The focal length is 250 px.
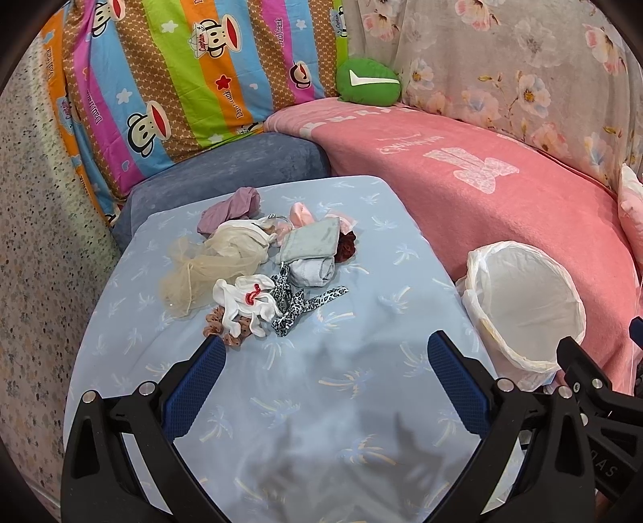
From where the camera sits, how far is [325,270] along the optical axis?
32.6 centimetres

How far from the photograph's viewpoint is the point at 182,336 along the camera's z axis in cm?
29.7

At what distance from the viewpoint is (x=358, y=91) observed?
105.7cm

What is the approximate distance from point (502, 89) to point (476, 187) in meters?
0.688

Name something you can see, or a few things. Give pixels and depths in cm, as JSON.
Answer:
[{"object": "mauve cloth", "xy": [233, 209], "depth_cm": 40.7}, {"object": "striped monkey-print cover", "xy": [181, 81], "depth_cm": 61.8}, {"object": "leopard-print ribbon", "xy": [305, 303], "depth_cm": 30.6}, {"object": "dark red scrunchie", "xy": [346, 245], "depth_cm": 36.7}, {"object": "light blue palm-print cloth", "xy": [305, 402], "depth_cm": 23.4}]

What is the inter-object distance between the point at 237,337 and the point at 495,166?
0.720 metres

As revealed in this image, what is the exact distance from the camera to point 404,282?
0.342 meters

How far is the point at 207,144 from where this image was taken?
894 mm

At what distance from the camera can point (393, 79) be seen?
1.021m

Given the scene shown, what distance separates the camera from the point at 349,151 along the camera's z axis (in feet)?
2.268

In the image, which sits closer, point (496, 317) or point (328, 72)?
point (496, 317)

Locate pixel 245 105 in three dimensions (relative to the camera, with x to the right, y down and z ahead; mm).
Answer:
(-359, -693, 888)

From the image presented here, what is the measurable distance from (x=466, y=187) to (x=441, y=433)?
46.1 centimetres

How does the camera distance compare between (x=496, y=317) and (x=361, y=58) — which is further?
(x=361, y=58)

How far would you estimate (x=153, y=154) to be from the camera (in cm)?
73.8

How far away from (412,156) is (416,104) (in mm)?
787

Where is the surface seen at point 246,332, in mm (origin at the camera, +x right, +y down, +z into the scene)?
(-101, 86, 290)

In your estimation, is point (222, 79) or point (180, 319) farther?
point (222, 79)
